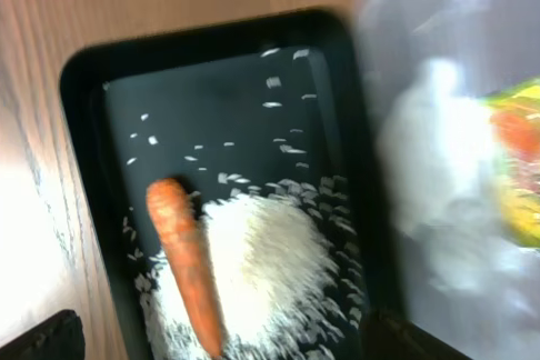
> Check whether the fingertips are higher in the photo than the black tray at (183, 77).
No.
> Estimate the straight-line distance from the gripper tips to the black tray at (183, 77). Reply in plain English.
Looks like 19.9 centimeters.
